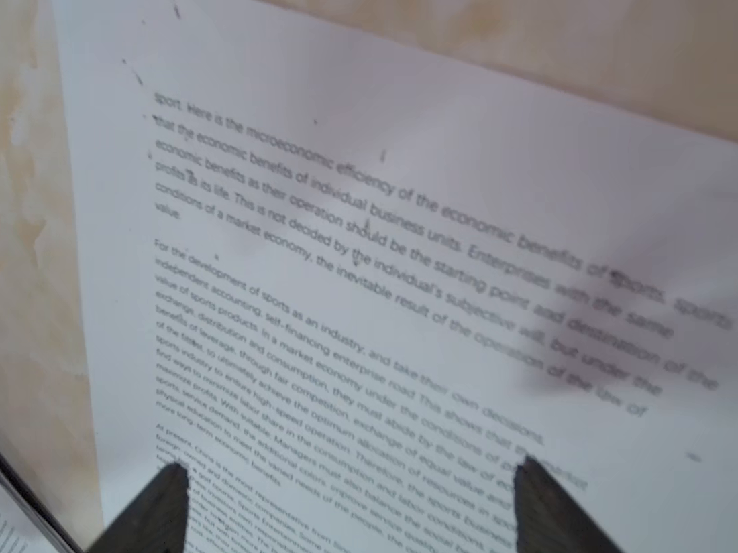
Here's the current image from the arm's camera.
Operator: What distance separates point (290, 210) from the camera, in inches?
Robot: The camera is separated from point (290, 210) by 4.7 in.
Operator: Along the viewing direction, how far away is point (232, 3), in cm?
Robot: The distance between the lens and point (232, 3) is 10.1 cm.
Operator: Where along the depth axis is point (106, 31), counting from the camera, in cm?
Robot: Measured from the camera, point (106, 31) is 11.8 cm away.
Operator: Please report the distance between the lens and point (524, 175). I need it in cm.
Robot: Along the camera's viewing axis, point (524, 175) is 9.4 cm out.
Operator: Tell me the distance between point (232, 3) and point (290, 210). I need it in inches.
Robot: distance from point (232, 3) to point (290, 210) is roughly 1.9 in
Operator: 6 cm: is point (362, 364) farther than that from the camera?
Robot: Yep
